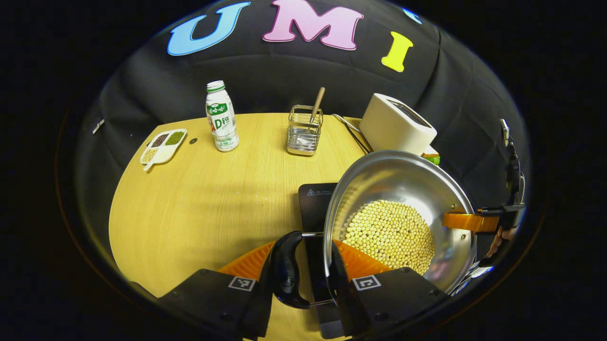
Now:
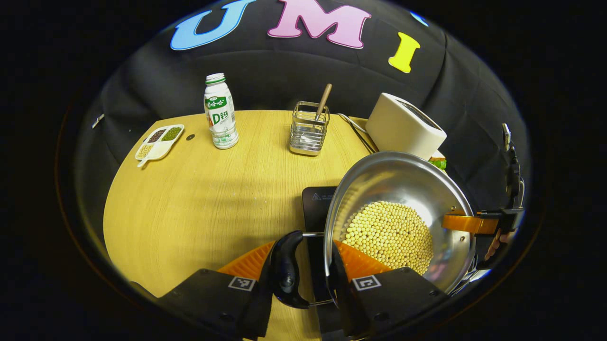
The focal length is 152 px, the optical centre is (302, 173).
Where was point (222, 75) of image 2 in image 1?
[221, 82]
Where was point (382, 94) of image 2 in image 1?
[374, 95]
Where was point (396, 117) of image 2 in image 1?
[387, 117]
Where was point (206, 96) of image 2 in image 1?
[207, 103]
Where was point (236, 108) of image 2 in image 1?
[236, 112]
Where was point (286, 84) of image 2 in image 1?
[282, 87]
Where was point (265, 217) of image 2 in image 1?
[265, 217]
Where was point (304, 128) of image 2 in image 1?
[300, 129]
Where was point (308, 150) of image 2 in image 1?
[305, 150]
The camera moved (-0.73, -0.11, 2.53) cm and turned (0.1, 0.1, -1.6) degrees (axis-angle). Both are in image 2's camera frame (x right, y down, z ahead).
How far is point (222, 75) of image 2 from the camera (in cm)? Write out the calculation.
In image 1: (221, 82)
Lens distortion: too large to triangulate
Depth ≈ 20.3 cm
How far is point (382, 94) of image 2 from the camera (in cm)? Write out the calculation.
In image 1: (374, 95)
Lens distortion: too large to triangulate
Depth ≈ 34.7 cm
